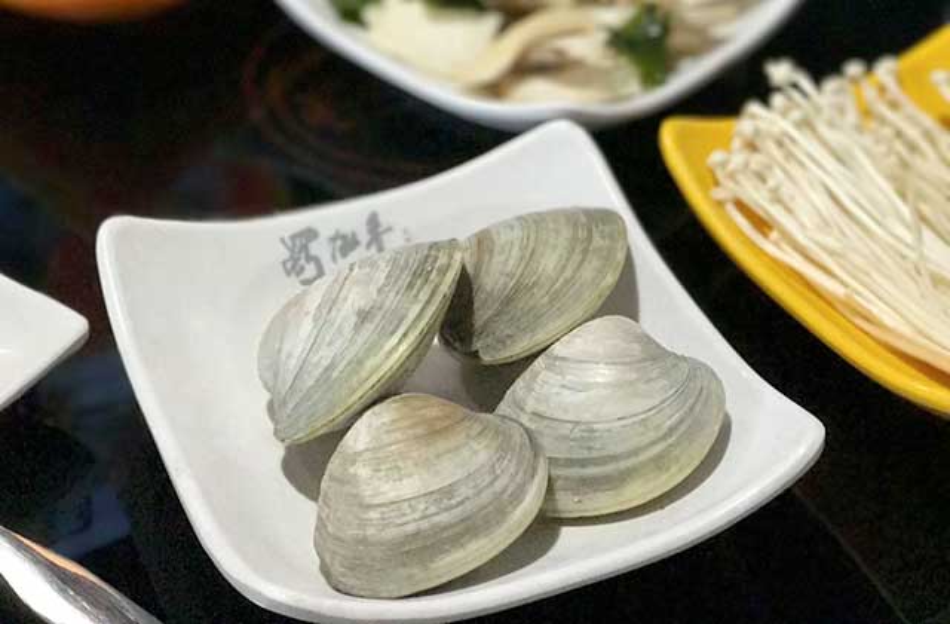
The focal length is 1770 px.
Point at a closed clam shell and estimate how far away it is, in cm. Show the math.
Location: (425, 495)
Edge pixels: (318, 548), (532, 442)
Span in the image = sqrt((532 - 318)^2 + (548 - 442)^2) = 239 px
True span ≈ 6.2 cm
Distance from the camera = focal length * true span / span in the image = 1770 * 6.2 / 239 = 45.9 cm
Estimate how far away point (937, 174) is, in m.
0.59
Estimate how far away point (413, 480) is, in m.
0.46
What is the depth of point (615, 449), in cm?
47.4
